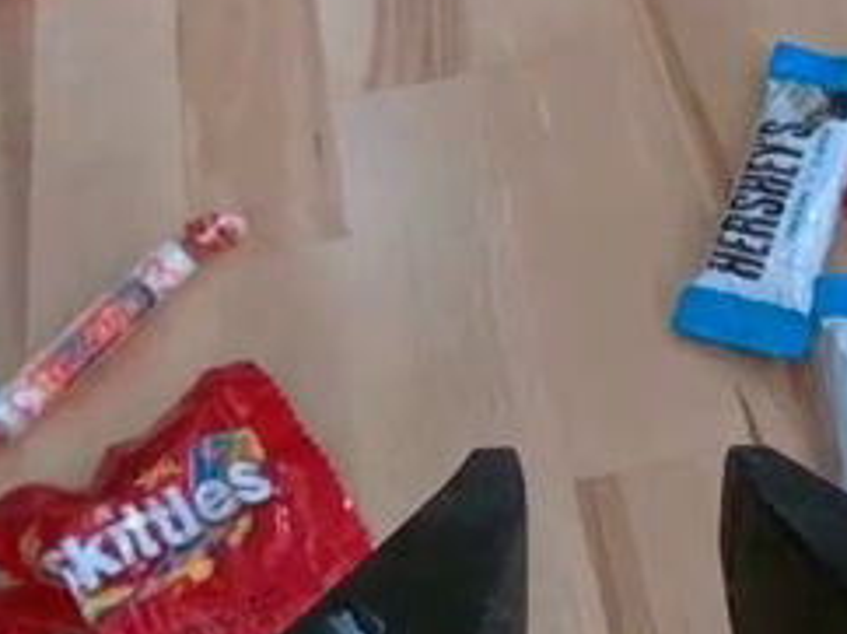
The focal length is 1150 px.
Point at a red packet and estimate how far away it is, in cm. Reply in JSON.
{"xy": [204, 544], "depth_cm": 25.3}
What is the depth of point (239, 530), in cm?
25.6
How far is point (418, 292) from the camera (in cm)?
29.6
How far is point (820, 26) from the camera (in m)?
0.331
